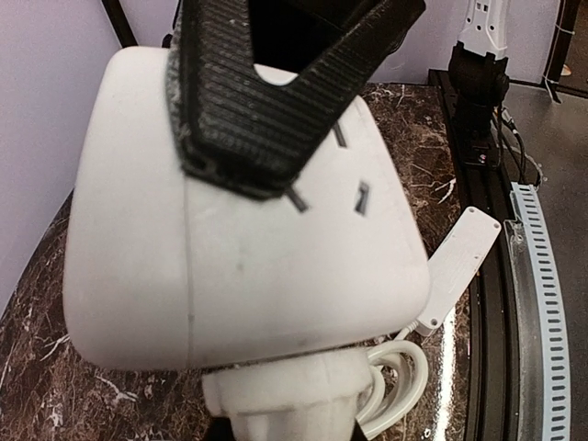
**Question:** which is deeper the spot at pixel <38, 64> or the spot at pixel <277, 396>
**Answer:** spot at pixel <38, 64>

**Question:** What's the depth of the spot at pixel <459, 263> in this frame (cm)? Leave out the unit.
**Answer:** 29.2

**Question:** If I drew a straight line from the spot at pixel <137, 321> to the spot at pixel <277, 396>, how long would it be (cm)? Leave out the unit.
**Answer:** 2.7

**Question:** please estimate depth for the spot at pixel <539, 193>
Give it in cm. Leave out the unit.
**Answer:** 35.1

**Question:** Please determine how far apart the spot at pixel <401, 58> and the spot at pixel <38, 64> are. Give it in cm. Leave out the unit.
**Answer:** 77.6

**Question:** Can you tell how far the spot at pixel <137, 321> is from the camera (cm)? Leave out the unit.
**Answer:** 3.5

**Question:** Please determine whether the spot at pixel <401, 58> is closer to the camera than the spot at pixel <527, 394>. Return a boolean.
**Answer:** false

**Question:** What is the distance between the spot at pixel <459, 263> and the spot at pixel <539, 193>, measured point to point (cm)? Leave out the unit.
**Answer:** 21.1

